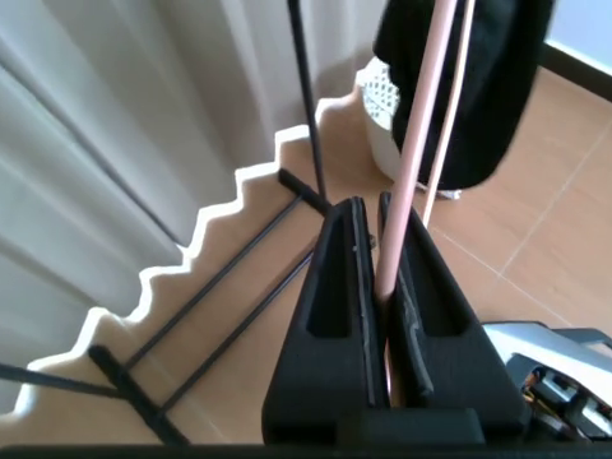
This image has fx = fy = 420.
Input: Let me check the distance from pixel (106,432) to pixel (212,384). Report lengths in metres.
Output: 0.298 metres.
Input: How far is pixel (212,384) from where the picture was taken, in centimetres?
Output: 115.0 centimetres.
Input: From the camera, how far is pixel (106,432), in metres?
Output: 1.134 metres.
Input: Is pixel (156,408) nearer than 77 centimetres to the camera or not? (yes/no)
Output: No.
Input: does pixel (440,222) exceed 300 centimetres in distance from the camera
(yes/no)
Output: No.
